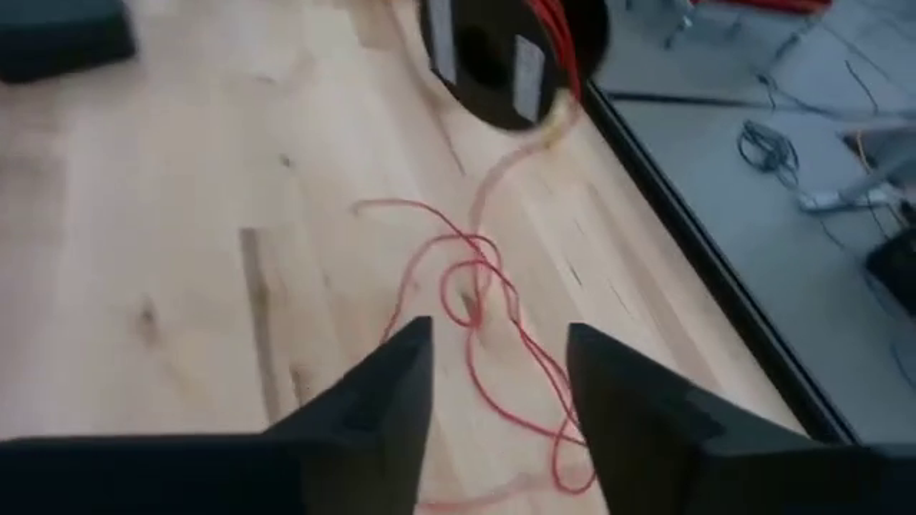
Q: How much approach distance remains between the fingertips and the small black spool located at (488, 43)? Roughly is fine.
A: That'd be 0.09 meters.
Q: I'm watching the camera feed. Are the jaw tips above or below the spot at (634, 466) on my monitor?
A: In the frame, the jaw tips are above the spot at (634, 466).
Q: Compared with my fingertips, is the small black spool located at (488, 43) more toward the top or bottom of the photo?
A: The small black spool located at (488, 43) is nearer the top of the photo than the fingertips.
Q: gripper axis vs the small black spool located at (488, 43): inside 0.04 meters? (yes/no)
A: No.
